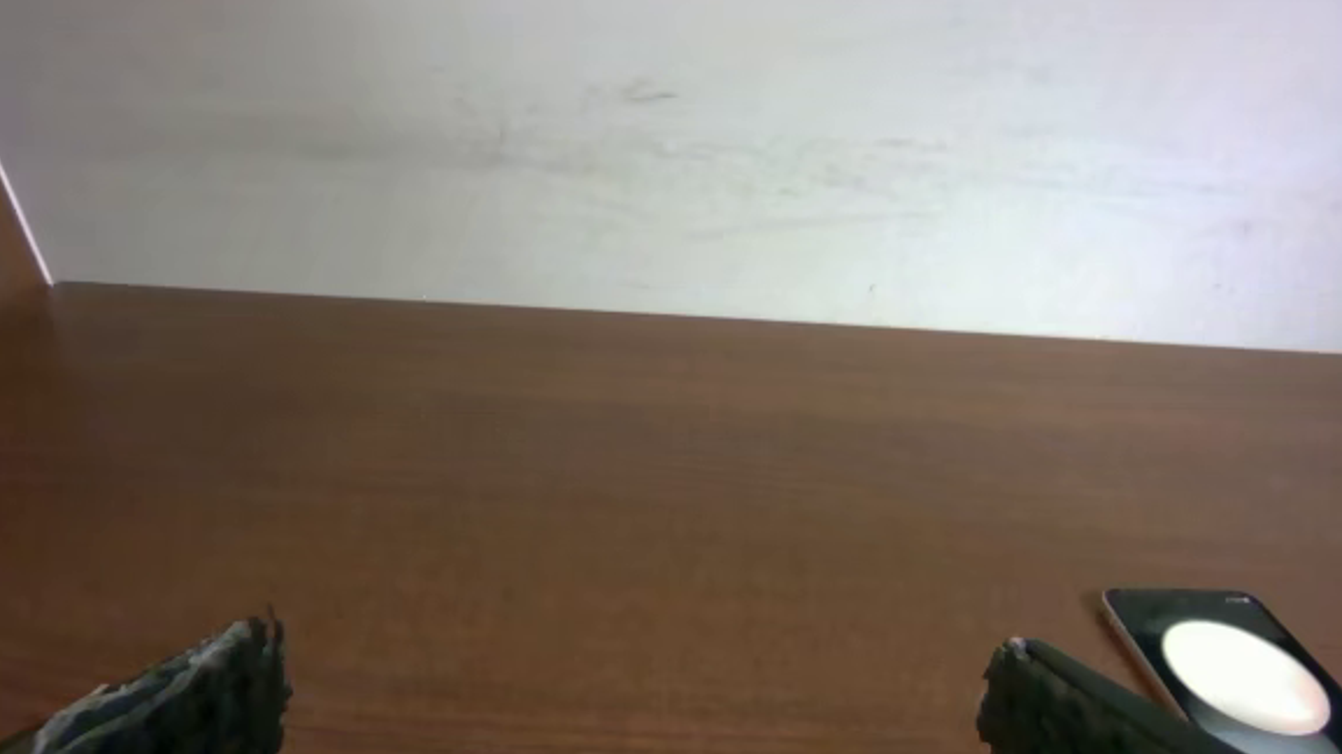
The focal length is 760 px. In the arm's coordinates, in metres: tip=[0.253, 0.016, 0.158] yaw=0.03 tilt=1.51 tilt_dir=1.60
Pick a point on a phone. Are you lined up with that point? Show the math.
Phone: at (1250, 683)
Spot straight below the gripper: below the image
Gap right in the image ~ 0.244 m
Gap up in the image ~ 0.145 m
Image right, in the arm's axes = (cos(yaw), sin(yaw)) = (cos(0.03), sin(0.03)) = (1.000, 0.030)
Image up, in the arm's axes = (-sin(yaw), cos(yaw)) = (-0.030, 1.000)
Move = gap right * image right + gap up * image up = 0.244 * (1.000, 0.030) + 0.145 * (-0.030, 1.000) = (0.240, 0.152) m
Goal = tip + move = (0.253, 0.016) + (0.240, 0.152) = (0.493, 0.168) m
Length of the move = sqrt(0.240**2 + 0.152**2) = 0.284 m
Lined up (within 0.02 m)? 0.284 >= 0.02, so no
